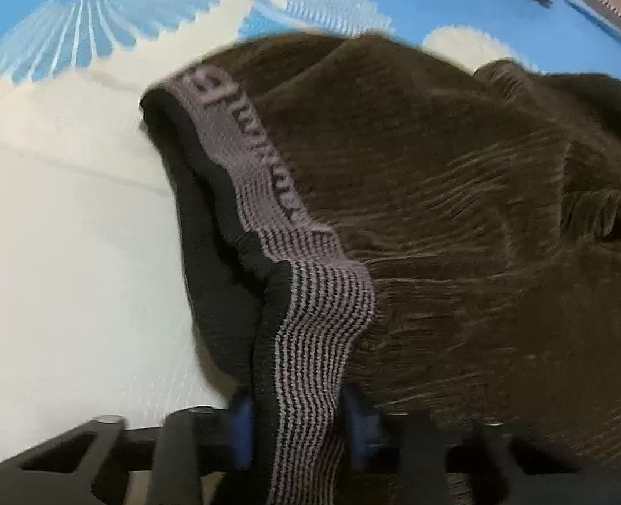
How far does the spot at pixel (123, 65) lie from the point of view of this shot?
246 mm
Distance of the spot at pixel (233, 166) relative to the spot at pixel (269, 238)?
48 mm
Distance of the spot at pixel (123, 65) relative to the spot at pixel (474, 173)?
231 mm
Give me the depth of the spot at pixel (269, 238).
164 mm
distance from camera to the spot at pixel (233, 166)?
191 mm
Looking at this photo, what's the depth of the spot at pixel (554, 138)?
245 mm
